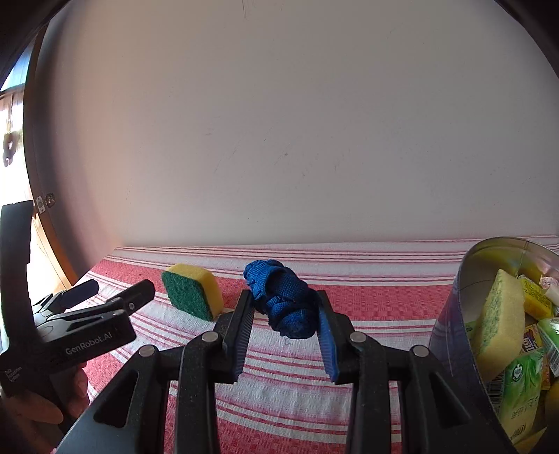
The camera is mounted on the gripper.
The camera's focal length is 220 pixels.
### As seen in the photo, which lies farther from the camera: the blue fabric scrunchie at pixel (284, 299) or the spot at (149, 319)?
the spot at (149, 319)

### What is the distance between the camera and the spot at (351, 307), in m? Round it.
0.19 metres

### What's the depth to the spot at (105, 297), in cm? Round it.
25 centimetres

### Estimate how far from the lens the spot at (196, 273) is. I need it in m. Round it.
0.19 metres

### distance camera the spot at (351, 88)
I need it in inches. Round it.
8 inches

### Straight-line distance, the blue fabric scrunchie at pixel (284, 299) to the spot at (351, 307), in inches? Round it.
4 inches

